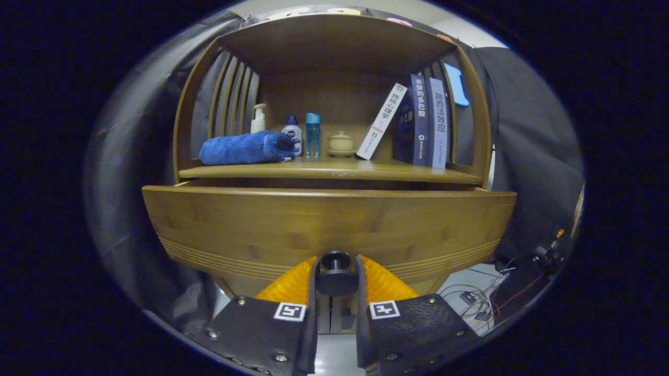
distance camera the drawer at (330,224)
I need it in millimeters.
around 151 mm

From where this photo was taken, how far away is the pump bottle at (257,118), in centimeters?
around 40 cm

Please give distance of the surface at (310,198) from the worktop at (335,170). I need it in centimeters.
around 7 cm

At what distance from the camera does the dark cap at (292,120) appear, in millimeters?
around 429 mm

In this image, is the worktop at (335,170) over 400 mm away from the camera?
nope

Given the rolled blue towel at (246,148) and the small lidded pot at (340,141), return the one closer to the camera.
the rolled blue towel

